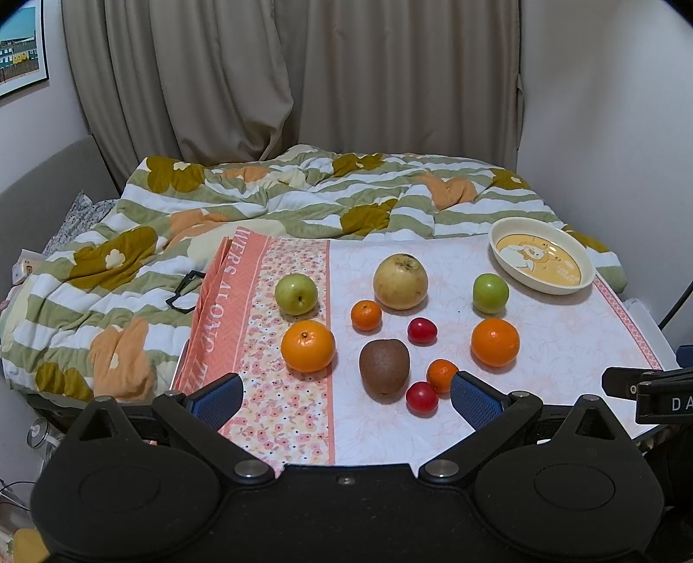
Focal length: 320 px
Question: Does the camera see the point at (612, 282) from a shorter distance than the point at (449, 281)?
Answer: no

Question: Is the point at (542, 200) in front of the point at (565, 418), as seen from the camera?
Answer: no

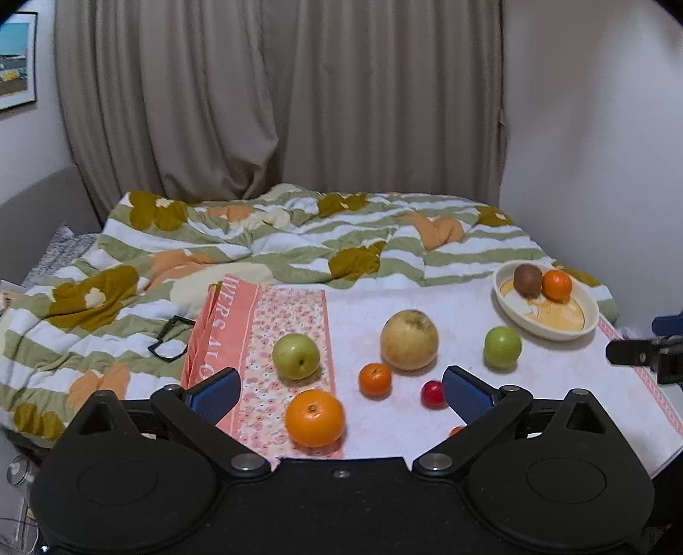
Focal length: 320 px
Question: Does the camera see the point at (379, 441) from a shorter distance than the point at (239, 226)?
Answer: yes

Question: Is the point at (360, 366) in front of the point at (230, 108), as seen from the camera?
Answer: yes

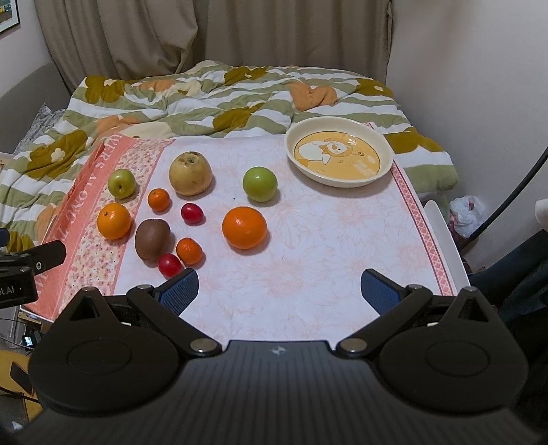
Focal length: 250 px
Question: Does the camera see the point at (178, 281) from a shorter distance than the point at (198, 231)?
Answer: yes

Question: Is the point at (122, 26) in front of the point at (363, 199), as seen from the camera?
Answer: no

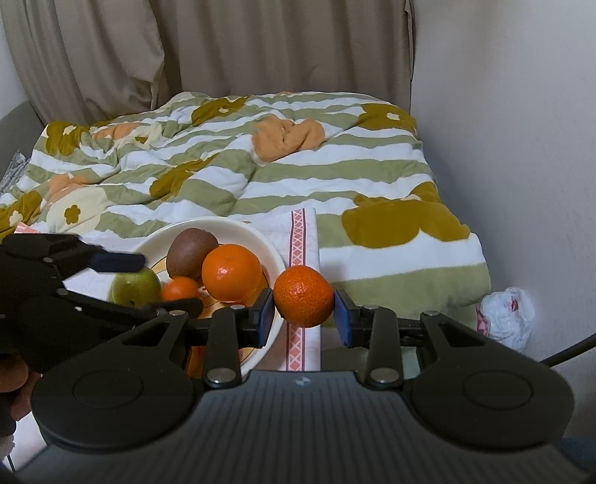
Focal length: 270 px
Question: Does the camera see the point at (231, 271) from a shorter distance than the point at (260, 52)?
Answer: yes

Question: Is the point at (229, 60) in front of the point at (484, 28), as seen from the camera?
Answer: no

